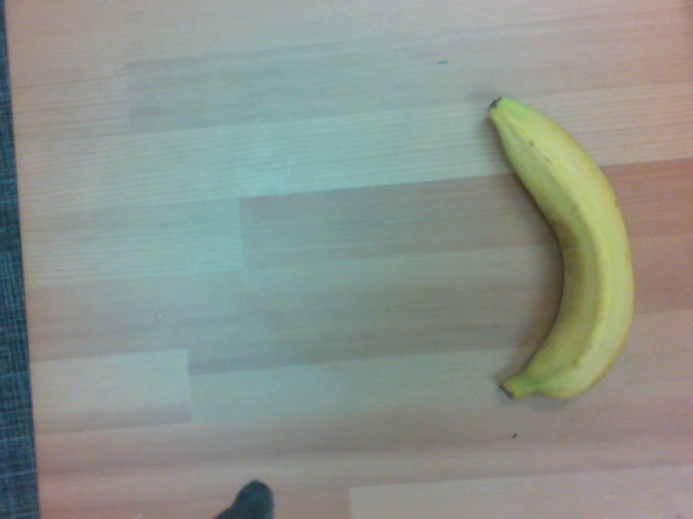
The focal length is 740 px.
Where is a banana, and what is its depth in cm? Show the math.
Position in the image: (574, 260)
Opposite edges: (558, 125), (570, 396)
Size in pixels = sqrt((570 - 558)^2 + (396 - 125)^2) = 271 px
Real size ≈ 14.8 cm
Depth = focal length * real size / size in pixels = 740 * 14.8 / 271 = 40.4 cm
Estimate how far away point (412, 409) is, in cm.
43.3
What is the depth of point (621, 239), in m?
0.400
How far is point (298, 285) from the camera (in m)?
0.439
